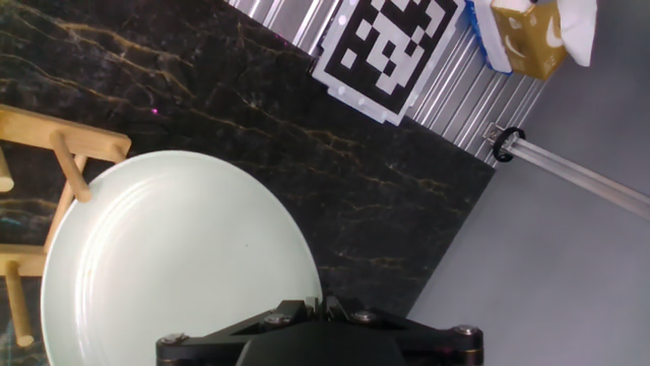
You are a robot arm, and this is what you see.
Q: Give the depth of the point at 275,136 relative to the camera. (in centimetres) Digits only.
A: 49.5
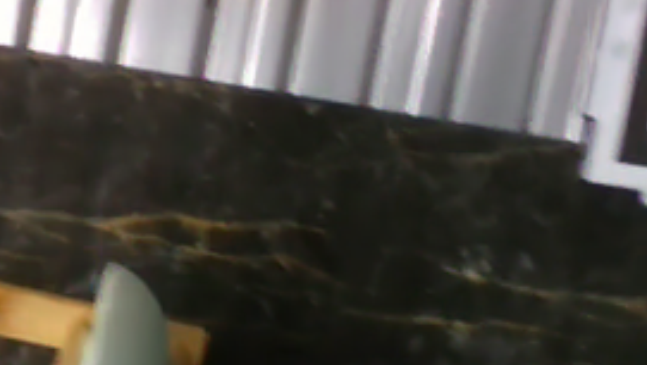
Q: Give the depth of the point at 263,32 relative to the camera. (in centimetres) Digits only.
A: 50.2
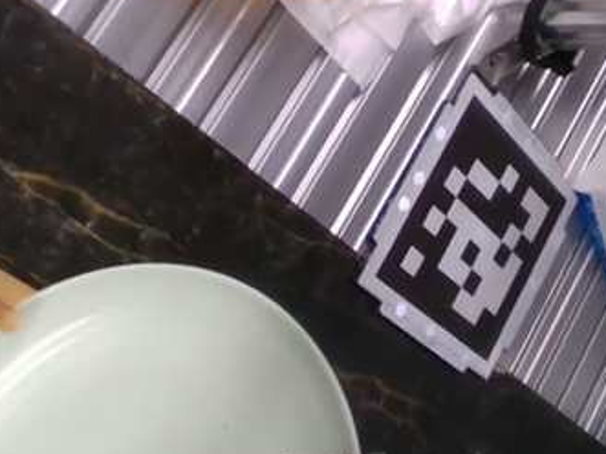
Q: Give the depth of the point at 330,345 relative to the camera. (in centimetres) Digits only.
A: 55.3
